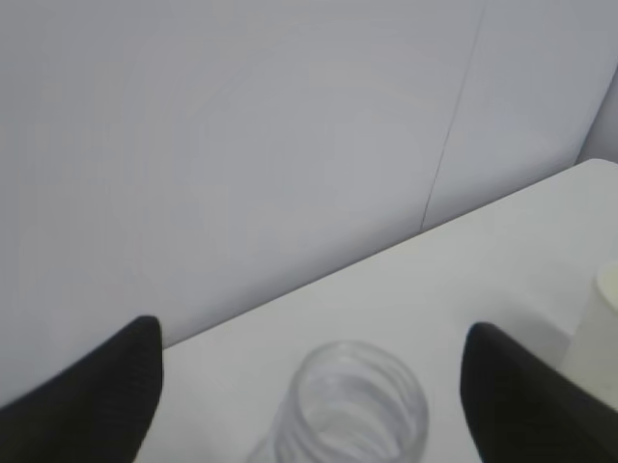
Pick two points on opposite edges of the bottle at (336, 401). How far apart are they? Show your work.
Real size ≈ 9.3 cm
Opposite edges: (282, 401), (427, 401)
Size in the image = 427 − 282 = 145 px
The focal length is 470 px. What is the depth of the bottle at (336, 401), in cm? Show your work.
Depth = focal length × real size / size in the image = 470 × 9.3 / 145 = 30.1 cm
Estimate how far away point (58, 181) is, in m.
0.232
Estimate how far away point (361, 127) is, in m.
0.366
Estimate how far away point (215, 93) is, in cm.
26.4
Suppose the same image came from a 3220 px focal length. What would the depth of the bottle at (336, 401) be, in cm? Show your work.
Depth = focal length × real size / size in the image = 3220 × 9.3 / 145 = 206.5 cm
